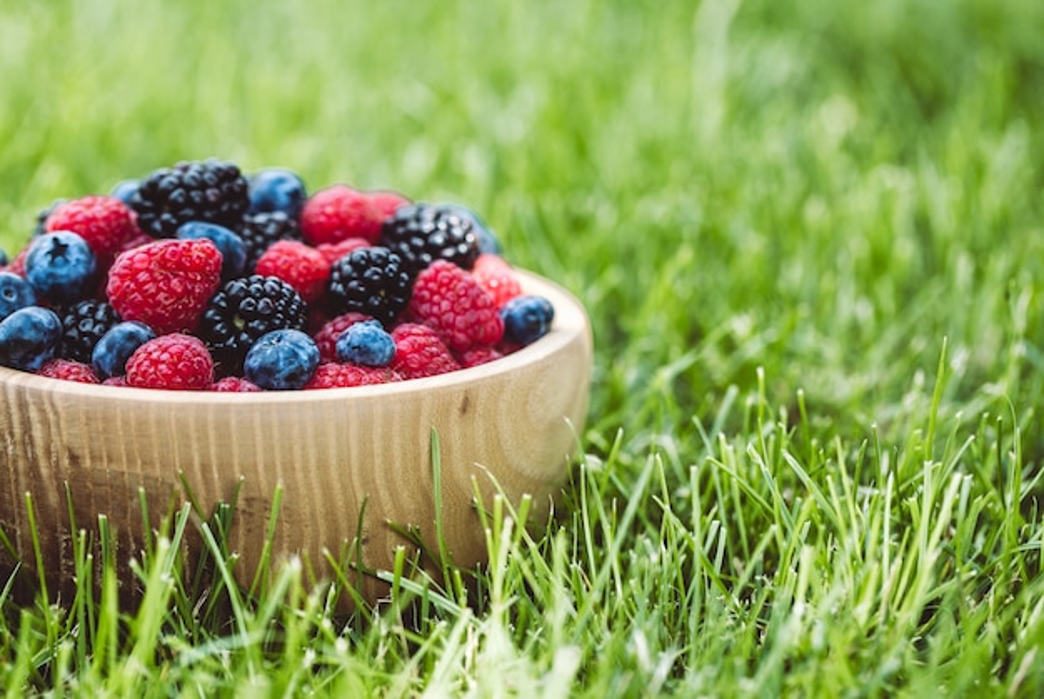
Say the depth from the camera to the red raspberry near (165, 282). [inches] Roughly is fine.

15 in

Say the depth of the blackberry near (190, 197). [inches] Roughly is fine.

17 in

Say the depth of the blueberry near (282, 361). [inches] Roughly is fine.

15 in

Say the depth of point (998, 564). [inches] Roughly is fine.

16 in

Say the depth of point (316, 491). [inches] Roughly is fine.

15 in

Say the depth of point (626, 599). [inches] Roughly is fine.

15 in

